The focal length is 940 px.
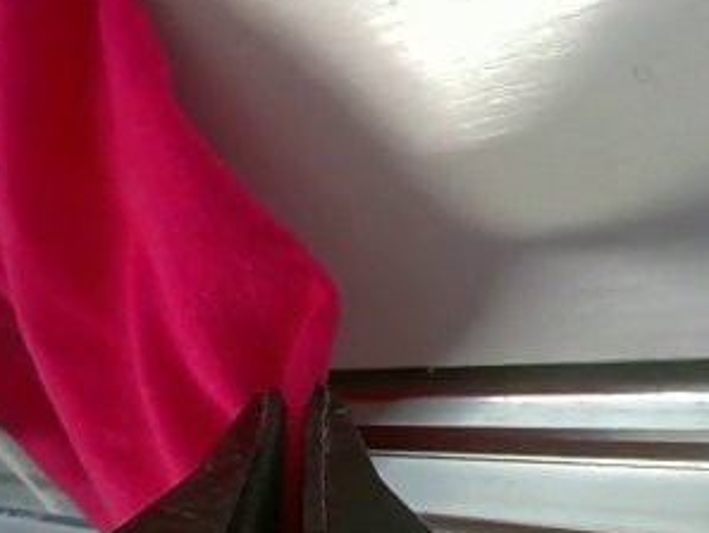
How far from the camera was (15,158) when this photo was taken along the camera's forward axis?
0.18 m

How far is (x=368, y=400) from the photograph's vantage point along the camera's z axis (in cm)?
21.4

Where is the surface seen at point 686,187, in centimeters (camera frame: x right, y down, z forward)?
(4.9, -1.2, 14.0)

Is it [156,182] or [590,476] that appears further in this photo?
[590,476]

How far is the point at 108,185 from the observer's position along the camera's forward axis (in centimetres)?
18.1

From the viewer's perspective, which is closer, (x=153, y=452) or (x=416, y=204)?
(x=416, y=204)

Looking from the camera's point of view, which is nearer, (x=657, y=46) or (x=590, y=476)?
(x=657, y=46)

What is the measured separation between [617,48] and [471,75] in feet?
0.08

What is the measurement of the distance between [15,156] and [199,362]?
5.3cm

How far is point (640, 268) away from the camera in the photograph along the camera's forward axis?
0.15 m

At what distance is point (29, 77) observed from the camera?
171 millimetres

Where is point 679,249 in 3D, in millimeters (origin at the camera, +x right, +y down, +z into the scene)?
(51, -3, 148)

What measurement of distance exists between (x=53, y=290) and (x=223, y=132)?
4.9 centimetres

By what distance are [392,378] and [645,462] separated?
0.182 ft

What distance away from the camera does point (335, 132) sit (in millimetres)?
168

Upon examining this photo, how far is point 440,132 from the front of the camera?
15.6 cm

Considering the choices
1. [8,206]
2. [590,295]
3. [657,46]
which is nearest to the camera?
[657,46]

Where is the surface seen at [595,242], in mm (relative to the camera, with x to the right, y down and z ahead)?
(39, -4, 155)

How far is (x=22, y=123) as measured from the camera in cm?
17.4

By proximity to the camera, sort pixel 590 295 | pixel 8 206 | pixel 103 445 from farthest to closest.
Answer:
pixel 103 445 → pixel 8 206 → pixel 590 295

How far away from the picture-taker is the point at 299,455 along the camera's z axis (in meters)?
0.12

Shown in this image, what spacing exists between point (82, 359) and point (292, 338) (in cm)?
6.2

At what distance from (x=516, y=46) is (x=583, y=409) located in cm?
7.4
